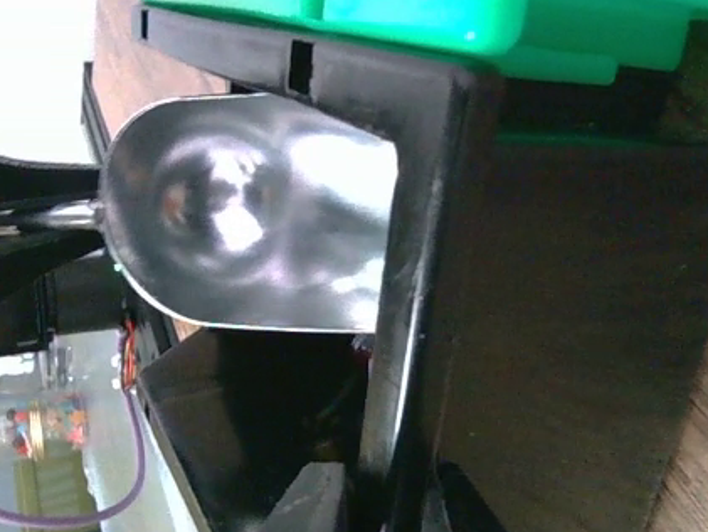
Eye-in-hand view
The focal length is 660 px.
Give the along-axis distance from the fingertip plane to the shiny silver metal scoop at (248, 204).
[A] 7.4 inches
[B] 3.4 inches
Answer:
[B] 3.4 inches
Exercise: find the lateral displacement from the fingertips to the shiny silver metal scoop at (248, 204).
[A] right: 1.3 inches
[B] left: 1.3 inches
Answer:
[B] left: 1.3 inches
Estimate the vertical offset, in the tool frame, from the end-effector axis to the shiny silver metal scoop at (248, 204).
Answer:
up: 0.6 inches
